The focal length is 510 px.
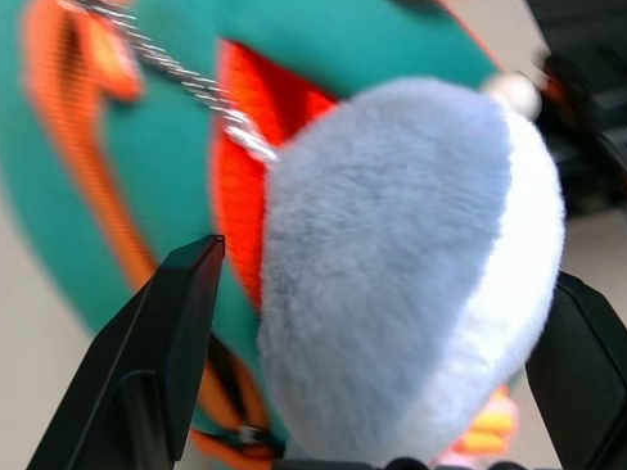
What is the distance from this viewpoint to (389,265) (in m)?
0.092

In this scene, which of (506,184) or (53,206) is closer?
(506,184)

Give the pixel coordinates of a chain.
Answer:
(172, 73)

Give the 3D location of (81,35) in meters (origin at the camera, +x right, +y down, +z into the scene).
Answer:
(-0.051, -0.044, 0.112)

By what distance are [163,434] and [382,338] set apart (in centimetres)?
4.0

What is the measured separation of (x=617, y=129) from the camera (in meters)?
0.174

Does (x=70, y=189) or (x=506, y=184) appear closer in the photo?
(x=506, y=184)

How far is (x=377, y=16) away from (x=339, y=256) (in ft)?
0.226

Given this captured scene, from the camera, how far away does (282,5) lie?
0.121 metres

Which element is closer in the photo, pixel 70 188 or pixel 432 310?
pixel 432 310

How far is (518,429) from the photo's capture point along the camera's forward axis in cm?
26.7

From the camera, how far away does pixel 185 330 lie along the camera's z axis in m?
0.092

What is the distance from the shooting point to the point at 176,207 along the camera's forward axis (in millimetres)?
124

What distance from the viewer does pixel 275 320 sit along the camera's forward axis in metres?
0.105

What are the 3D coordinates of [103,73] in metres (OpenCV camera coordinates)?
(-0.046, -0.035, 0.111)

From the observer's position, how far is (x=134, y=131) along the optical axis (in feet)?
0.387

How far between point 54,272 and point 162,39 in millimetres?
67

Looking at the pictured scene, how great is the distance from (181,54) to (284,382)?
7.6 centimetres
